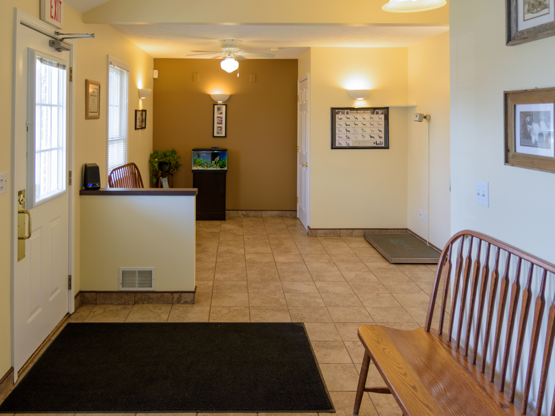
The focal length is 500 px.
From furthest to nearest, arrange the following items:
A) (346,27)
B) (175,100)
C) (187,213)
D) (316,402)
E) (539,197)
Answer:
(175,100) → (346,27) → (187,213) → (316,402) → (539,197)

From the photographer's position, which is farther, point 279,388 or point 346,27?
point 346,27

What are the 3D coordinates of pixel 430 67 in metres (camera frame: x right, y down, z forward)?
(1.75, -1.61, 5.77)

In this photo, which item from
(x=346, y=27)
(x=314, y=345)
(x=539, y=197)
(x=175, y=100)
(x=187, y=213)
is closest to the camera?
(x=539, y=197)

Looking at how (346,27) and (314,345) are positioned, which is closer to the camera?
(314,345)

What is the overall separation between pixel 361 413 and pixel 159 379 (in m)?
1.14

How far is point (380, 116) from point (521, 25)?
4.67m

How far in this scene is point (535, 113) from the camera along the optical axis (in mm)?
2010

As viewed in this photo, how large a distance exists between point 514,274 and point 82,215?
321 centimetres

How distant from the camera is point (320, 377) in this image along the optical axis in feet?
9.59

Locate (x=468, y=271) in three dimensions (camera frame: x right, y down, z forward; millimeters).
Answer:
(916, 303, 2409)

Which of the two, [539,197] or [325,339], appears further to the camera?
[325,339]

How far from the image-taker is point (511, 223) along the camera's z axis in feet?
7.31

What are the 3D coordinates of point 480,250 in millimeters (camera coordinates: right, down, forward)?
(990, 209, 2448)

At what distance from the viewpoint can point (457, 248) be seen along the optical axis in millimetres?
2682

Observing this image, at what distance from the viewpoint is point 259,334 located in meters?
3.55

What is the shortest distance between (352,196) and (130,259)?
11.8ft

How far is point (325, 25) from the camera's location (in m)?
4.82

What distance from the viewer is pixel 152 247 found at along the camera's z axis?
4.10 meters

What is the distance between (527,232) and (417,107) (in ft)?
14.7

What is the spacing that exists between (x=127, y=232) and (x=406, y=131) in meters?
4.14

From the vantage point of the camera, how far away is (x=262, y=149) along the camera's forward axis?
820 centimetres

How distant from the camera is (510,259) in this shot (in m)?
2.20
